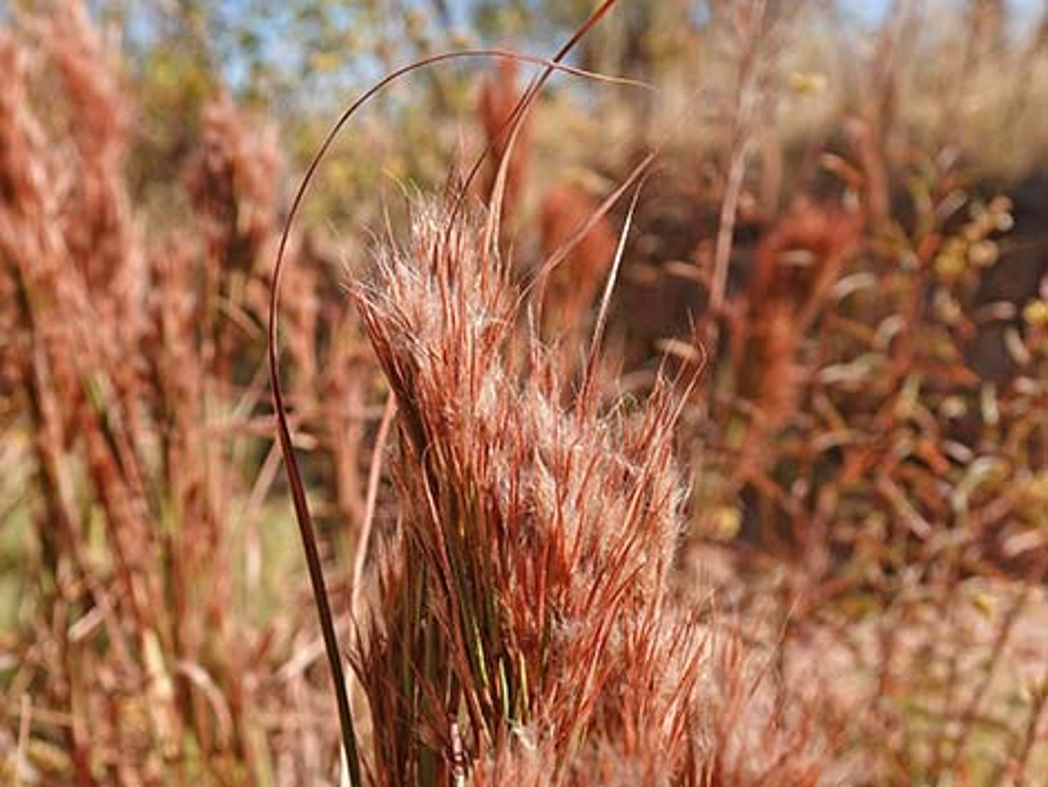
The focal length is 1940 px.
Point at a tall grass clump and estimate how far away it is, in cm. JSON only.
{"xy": [531, 556], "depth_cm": 63.3}
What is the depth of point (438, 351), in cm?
62.8
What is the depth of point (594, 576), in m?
0.63
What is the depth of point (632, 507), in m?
0.64
